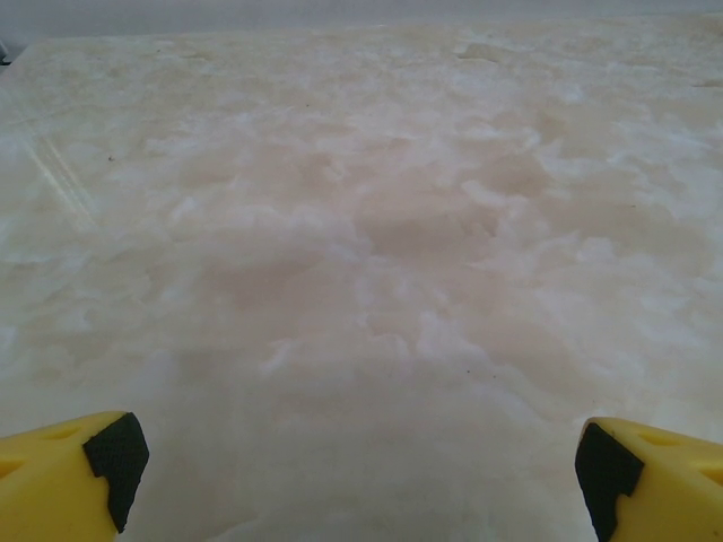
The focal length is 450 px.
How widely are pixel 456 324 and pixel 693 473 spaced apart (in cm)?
11.9

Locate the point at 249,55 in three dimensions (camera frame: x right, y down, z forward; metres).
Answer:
(-0.081, -0.169, 0.341)

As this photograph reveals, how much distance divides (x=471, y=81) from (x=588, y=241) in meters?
0.154

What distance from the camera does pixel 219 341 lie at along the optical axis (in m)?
0.183

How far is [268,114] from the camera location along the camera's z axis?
0.944ft

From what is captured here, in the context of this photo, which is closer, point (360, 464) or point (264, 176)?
point (360, 464)

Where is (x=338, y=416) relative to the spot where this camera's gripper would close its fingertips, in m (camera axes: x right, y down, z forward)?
(-0.007, 0.017, 0.068)

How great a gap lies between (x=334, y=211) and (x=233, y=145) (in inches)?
3.43

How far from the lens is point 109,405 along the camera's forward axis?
0.166 meters

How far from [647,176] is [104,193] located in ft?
0.978

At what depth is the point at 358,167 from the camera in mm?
251

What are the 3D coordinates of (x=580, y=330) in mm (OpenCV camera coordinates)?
(93, 23, 181)

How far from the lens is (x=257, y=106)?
294mm

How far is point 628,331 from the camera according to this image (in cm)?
18.0

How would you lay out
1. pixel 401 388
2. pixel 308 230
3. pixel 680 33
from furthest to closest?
pixel 680 33
pixel 308 230
pixel 401 388

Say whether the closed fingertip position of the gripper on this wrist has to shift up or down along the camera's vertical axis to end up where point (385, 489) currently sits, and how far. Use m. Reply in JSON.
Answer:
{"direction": "down", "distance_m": 0.036}

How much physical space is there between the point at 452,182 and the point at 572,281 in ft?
0.268

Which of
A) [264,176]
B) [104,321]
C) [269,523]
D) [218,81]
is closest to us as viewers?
[269,523]

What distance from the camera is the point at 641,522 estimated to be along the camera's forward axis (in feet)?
0.242

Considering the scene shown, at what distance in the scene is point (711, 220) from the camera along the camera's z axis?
21.8 centimetres

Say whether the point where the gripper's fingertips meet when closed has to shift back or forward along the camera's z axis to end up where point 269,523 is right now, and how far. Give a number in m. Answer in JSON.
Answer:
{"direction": "forward", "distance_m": 0.046}

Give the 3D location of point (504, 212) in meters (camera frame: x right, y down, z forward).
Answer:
(0.076, -0.031, 0.225)

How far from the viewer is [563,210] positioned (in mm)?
225

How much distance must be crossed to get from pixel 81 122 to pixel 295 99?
14.1 cm

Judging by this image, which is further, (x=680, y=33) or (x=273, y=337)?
(x=680, y=33)

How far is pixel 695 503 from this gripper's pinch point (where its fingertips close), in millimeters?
57

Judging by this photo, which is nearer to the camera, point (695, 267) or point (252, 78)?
point (695, 267)
